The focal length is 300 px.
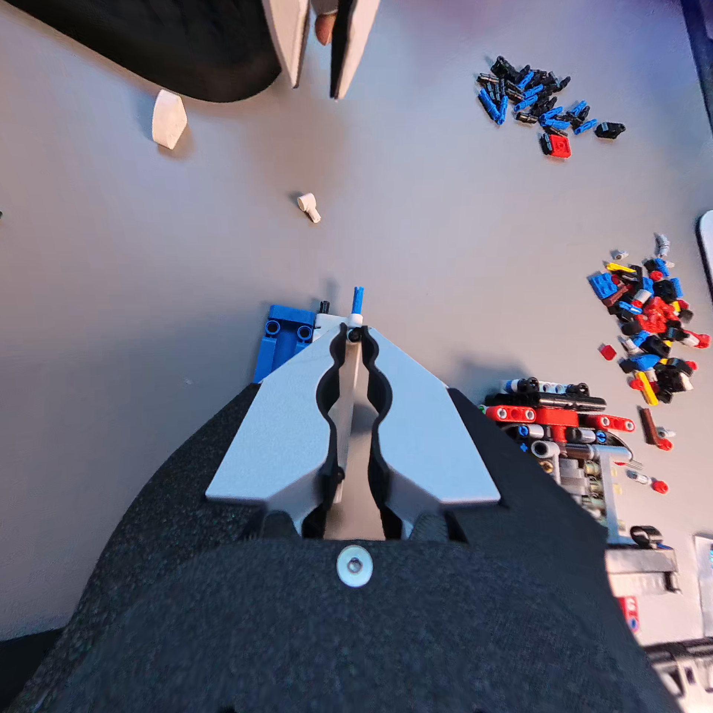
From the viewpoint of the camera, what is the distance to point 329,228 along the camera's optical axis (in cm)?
17.7

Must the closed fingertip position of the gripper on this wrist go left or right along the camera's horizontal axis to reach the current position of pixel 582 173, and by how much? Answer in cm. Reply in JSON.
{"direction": "right", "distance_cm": 18.2}

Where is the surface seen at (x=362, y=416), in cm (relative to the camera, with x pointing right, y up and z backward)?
(0.3, -3.2, -15.9)

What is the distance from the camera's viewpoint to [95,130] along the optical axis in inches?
6.16

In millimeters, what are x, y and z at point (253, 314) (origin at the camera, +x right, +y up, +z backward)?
(-54, 22, -157)

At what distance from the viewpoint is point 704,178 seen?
27.9 cm

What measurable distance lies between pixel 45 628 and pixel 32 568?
0.023 metres

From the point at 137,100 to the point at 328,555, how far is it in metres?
0.239

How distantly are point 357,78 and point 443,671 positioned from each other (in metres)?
0.287

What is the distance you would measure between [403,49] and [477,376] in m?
0.246

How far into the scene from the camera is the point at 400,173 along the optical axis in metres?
0.198

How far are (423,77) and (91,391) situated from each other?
29.0 centimetres

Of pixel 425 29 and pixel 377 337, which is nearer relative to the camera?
pixel 377 337

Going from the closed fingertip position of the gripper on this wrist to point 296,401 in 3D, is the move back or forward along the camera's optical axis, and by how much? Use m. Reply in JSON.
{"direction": "back", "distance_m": 0.064}

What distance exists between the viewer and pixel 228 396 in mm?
146

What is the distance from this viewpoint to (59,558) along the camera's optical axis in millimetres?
119

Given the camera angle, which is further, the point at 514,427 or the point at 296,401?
the point at 514,427

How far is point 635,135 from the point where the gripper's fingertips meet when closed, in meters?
0.330

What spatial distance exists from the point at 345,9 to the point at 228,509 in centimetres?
20.5

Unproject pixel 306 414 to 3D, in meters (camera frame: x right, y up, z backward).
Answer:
(-0.014, -0.017, -0.084)

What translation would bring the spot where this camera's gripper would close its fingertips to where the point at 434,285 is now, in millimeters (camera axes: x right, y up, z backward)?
(49, 30, -34)

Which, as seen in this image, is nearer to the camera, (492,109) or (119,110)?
(119,110)

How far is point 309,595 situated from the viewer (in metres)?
0.046

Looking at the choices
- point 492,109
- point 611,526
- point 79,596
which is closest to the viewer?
point 79,596

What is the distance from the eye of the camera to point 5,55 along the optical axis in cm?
15.3

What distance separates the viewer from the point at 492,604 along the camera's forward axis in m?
0.045

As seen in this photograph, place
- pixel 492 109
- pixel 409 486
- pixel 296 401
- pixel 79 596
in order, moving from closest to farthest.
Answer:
pixel 409 486, pixel 296 401, pixel 79 596, pixel 492 109
